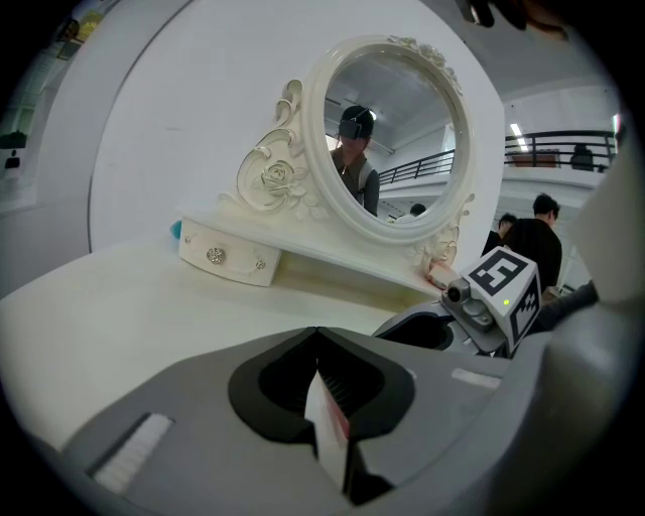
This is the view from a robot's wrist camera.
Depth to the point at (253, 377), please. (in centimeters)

Roughly 4.6 cm.

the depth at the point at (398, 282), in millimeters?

I'd say 273 mm.

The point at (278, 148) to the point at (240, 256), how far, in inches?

About 9.2 in, straight-line.

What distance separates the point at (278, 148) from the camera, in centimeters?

27.0 cm.

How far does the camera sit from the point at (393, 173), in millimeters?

I'd say 4662 mm.

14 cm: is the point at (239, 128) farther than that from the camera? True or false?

True.

